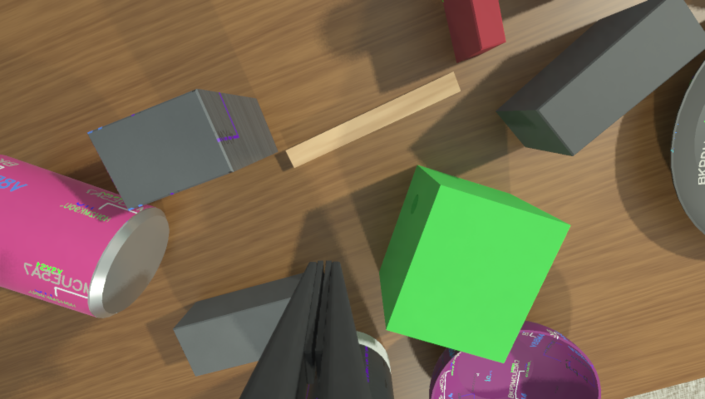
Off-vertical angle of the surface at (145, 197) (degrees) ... 89
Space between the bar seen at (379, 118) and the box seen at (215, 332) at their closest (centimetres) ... 8.1
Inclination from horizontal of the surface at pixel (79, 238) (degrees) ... 37
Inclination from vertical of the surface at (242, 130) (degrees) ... 0
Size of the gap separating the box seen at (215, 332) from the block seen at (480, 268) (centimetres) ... 5.3
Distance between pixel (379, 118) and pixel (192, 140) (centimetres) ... 11.9
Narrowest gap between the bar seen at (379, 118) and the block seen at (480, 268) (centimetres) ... 3.4
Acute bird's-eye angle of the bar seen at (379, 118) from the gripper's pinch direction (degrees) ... 24
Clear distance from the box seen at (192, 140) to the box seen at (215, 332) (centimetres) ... 8.9
